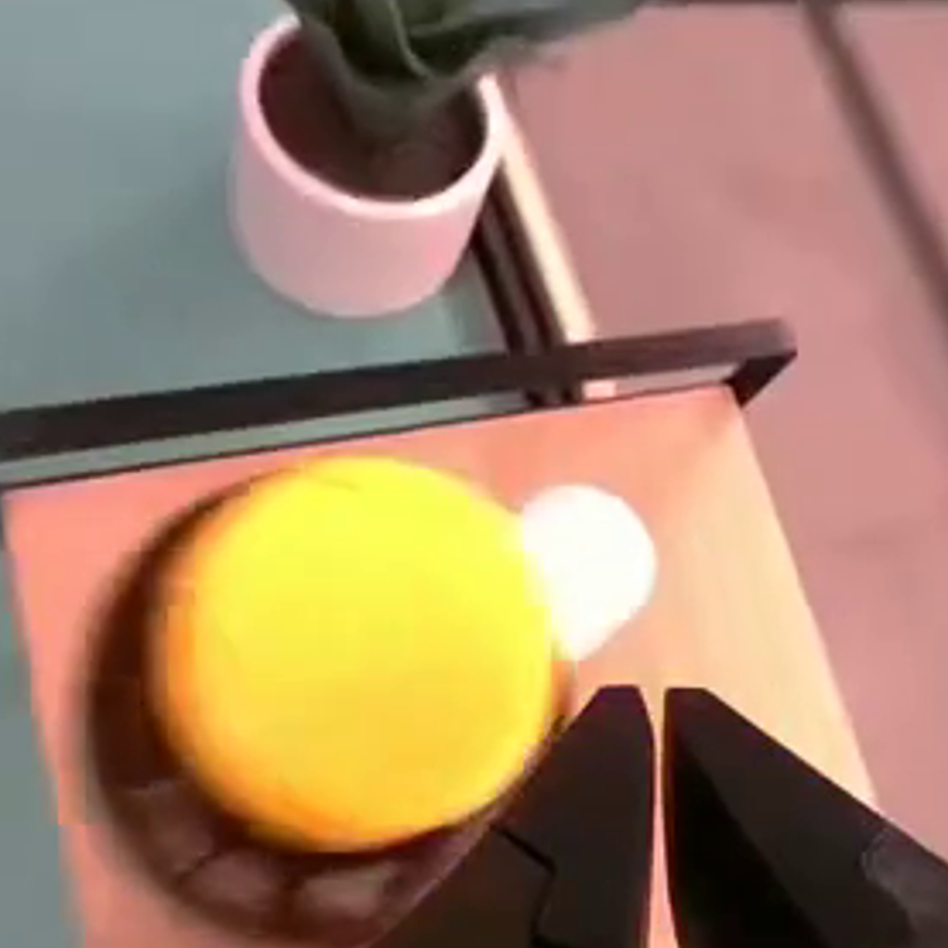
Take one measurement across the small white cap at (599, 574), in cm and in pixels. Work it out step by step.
Physical span ~ 3.2 cm
Endpoints: (570, 487), (618, 630)
Span in the image = sqrt((618 - 570)**2 + (630 - 487)**2) = 151 px
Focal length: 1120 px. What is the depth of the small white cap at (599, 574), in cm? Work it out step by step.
Depth = focal length * physical span / span in the image = 1120 * 3.2 / 151 = 23.7 cm
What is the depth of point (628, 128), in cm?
176.3
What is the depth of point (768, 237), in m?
1.768
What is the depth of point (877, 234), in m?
1.847
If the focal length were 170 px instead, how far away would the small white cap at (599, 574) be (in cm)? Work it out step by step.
Depth = focal length * physical span / span in the image = 170 * 3.2 / 151 = 3.6 cm
